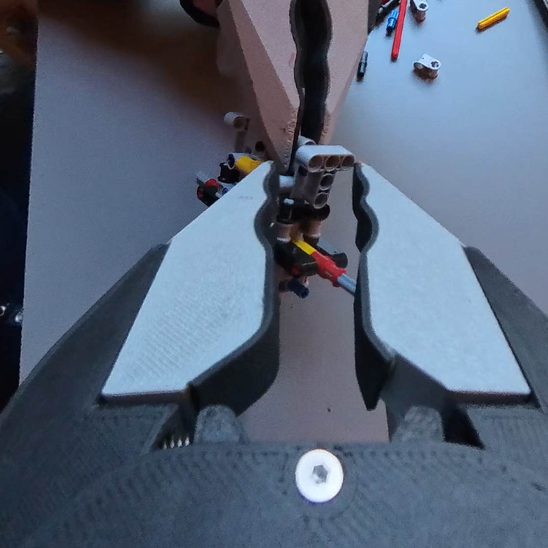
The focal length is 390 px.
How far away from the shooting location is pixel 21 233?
33.7 centimetres

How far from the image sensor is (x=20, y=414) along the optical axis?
70mm

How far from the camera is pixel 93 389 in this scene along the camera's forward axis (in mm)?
72

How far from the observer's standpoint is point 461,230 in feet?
0.663

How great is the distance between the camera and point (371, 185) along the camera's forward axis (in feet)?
0.371

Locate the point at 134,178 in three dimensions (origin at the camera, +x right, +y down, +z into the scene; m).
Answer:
(-0.079, -0.058, 0.231)

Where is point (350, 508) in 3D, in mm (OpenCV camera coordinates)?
(10, 27, 52)

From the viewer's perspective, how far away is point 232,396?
0.246ft

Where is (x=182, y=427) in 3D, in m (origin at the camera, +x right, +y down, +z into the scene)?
(-0.014, 0.023, 0.070)

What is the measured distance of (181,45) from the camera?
24.0 cm

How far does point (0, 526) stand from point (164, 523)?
2.2cm

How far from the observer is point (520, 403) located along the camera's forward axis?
0.207ft

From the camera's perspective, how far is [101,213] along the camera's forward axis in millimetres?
231
